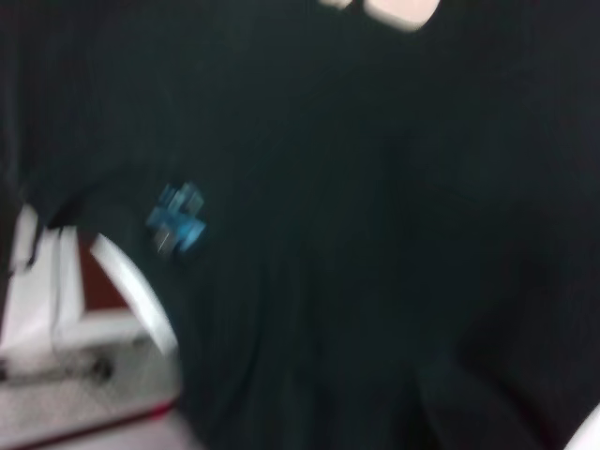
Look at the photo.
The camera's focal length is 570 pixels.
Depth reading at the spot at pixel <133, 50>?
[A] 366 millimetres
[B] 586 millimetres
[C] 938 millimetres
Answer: A
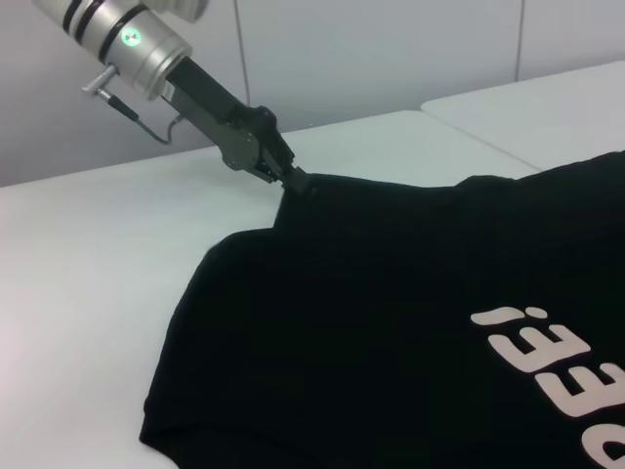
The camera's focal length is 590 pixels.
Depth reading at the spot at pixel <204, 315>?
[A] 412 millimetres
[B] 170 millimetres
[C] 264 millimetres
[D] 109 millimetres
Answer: A
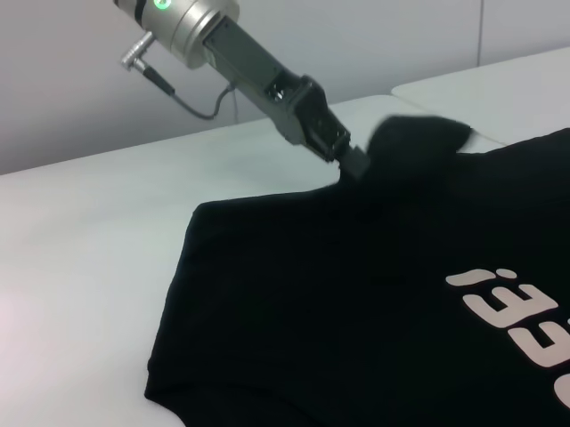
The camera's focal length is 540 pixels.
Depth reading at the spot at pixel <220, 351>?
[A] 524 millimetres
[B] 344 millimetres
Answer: B
